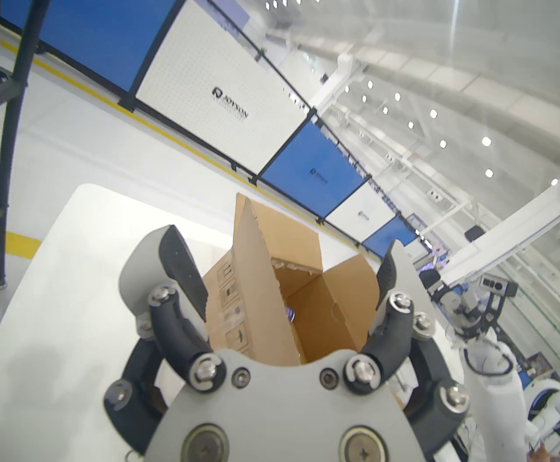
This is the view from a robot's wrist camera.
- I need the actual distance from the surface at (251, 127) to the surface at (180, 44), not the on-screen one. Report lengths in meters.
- Around 0.892 m.
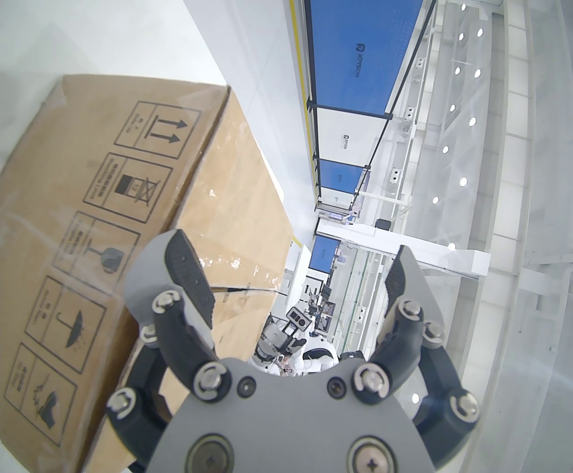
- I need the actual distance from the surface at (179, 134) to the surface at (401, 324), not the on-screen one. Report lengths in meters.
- Around 0.141 m.
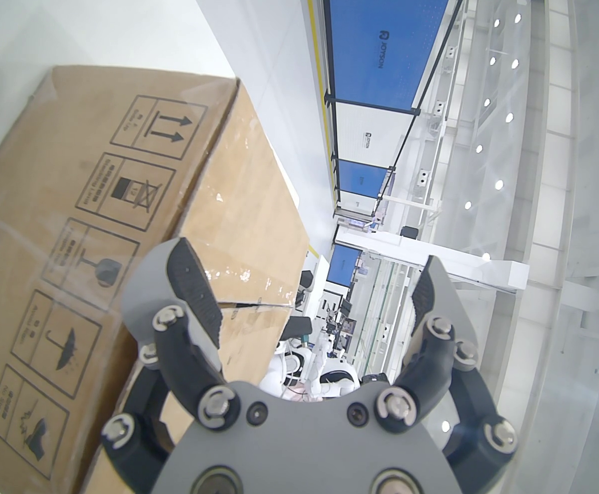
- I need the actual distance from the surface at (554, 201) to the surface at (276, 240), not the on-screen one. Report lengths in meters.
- Around 5.697 m.
